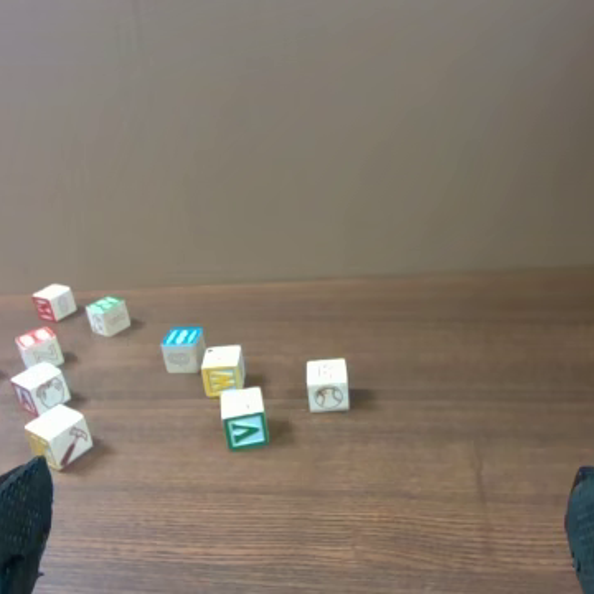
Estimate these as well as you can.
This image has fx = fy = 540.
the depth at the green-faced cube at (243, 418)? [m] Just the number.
0.369
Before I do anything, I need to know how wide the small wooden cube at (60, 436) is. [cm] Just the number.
4.0
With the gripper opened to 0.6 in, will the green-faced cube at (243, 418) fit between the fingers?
Nope
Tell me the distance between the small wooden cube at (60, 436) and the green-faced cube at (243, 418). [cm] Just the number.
12.7
